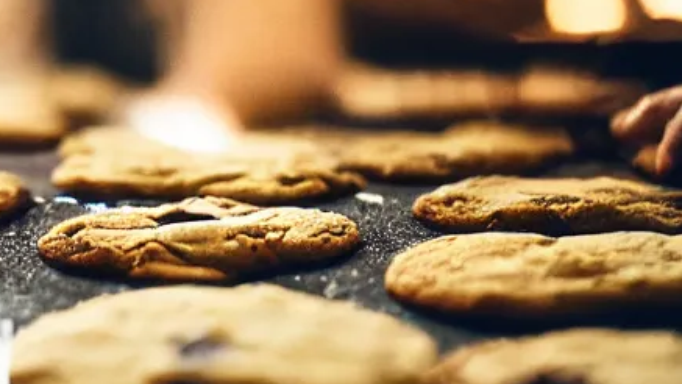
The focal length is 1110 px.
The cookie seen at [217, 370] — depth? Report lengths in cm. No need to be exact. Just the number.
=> 22
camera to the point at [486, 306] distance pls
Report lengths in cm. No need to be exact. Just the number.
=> 25
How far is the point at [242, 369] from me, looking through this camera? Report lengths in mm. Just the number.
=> 222
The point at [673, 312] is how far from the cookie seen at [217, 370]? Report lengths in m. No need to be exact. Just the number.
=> 0.11
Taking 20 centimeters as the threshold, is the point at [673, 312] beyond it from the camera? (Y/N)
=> Y
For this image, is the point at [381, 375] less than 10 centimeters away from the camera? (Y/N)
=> N
